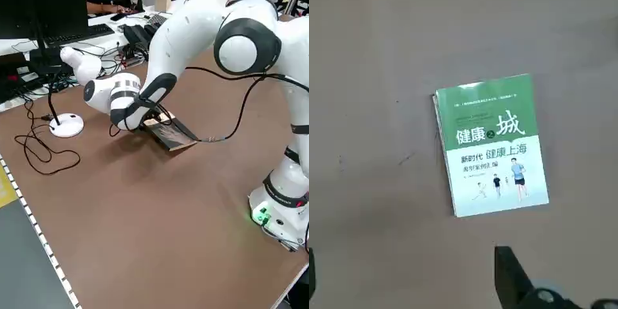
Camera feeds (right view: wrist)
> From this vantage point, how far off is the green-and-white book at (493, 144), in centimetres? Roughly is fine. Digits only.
56
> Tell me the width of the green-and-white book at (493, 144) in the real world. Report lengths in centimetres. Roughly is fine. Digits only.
18
